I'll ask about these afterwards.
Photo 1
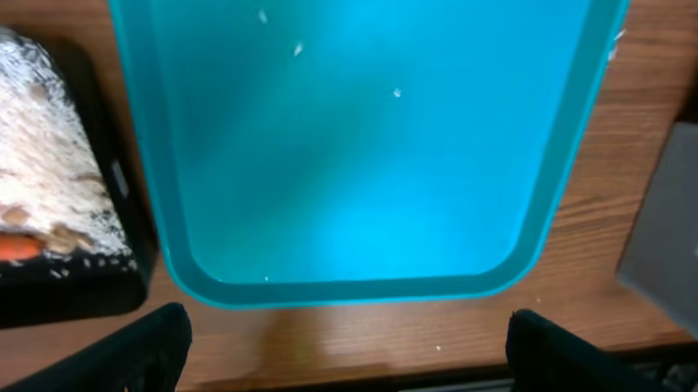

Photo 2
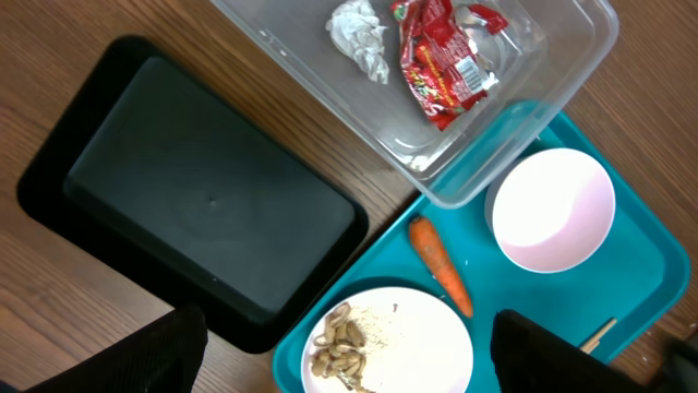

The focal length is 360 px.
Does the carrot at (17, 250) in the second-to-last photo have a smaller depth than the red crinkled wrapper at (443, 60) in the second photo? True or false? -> True
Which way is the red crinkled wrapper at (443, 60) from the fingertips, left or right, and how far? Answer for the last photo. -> 85 mm right
